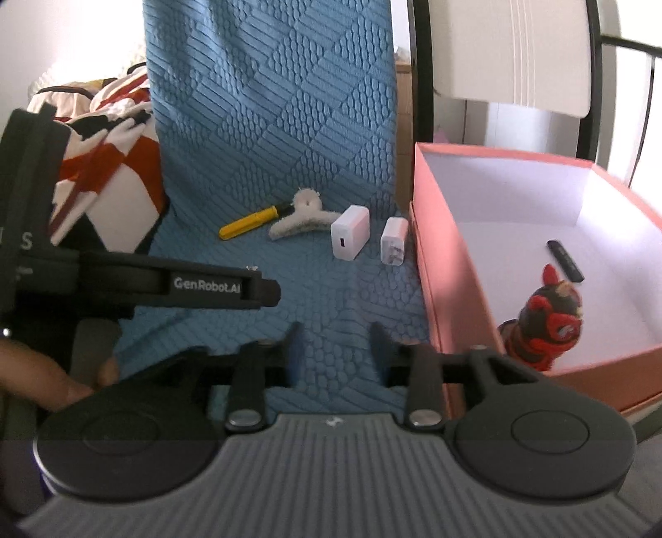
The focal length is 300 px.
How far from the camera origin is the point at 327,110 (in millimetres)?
383

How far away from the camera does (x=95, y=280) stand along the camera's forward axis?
87 millimetres

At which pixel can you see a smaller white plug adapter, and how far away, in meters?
(394, 241), 0.353 meters

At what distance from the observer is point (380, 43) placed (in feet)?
1.06

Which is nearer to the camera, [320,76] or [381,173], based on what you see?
[320,76]

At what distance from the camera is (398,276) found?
0.35 metres

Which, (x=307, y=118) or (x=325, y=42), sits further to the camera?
(x=307, y=118)

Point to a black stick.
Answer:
(564,260)

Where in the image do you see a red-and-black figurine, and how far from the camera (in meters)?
(544, 318), 0.184 meters

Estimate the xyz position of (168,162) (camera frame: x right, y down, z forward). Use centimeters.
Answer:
(-26.0, -13.6, 41.0)

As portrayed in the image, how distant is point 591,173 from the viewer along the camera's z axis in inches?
13.58

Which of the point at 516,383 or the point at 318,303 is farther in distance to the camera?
the point at 318,303

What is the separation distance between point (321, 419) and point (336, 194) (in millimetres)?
411

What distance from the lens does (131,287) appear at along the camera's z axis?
0.320 ft

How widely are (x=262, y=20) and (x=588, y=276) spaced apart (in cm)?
56.2

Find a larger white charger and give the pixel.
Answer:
(350, 237)

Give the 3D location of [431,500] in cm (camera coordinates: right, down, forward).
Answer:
(1.5, 3.8, 3.3)

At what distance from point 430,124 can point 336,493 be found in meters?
0.43

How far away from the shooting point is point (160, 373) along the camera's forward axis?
6.7 cm

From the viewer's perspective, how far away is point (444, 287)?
234 mm

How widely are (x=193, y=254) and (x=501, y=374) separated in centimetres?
42.2

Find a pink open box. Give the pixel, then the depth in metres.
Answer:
(447, 282), 0.223 metres

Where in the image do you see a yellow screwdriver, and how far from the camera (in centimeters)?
(250, 222), 44.1 centimeters
